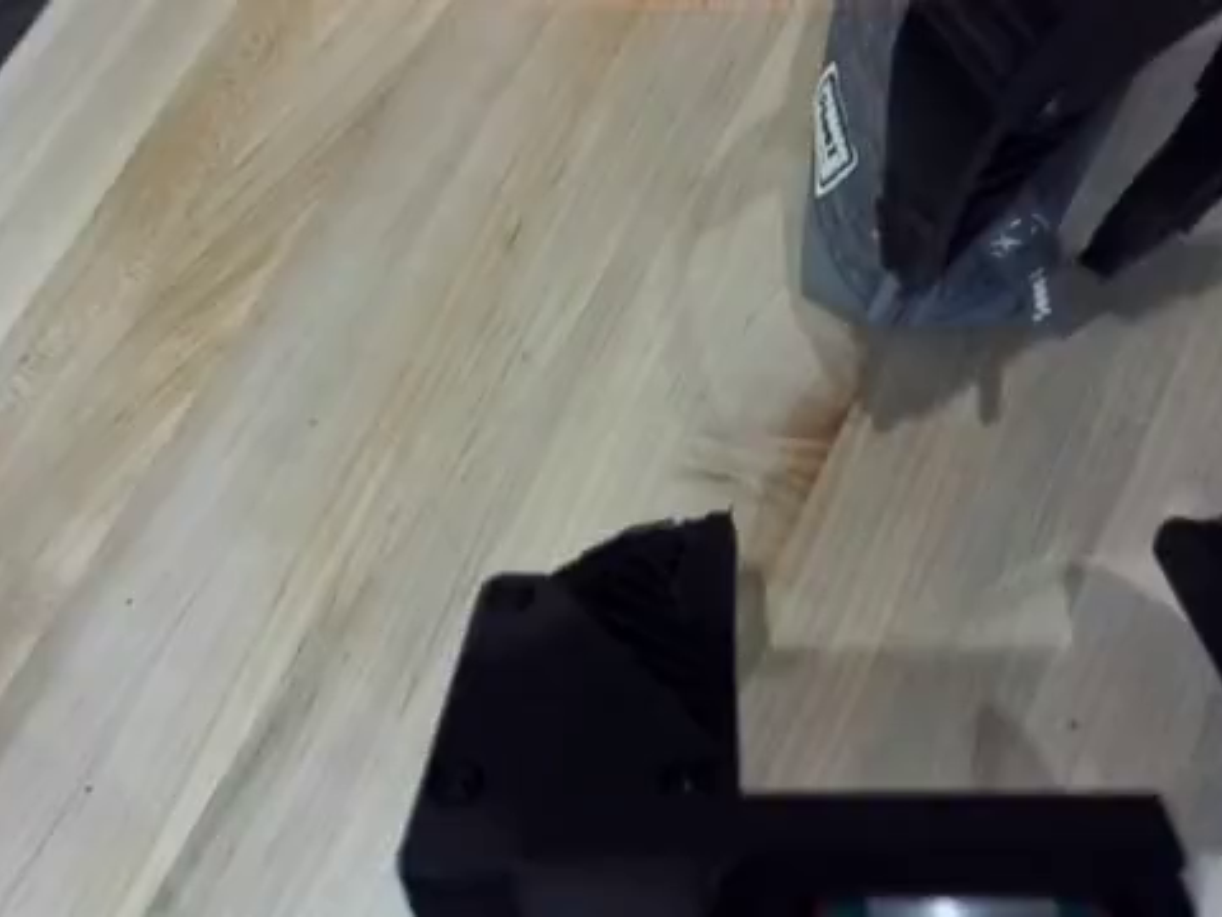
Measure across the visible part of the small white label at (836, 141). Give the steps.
Physical span ≈ 3.9 cm
Endpoints: (836, 67), (836, 184)
Span in pixels = 184 − 67 = 117 px
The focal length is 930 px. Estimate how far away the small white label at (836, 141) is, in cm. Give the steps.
Depth = focal length × physical span / span in pixels = 930 × 3.9 / 117 = 31.0 cm
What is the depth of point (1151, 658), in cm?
28.6
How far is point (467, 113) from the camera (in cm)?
36.9
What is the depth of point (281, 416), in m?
0.344
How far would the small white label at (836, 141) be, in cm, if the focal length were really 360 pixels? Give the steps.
Depth = focal length × physical span / span in pixels = 360 × 3.9 / 117 = 12.0 cm
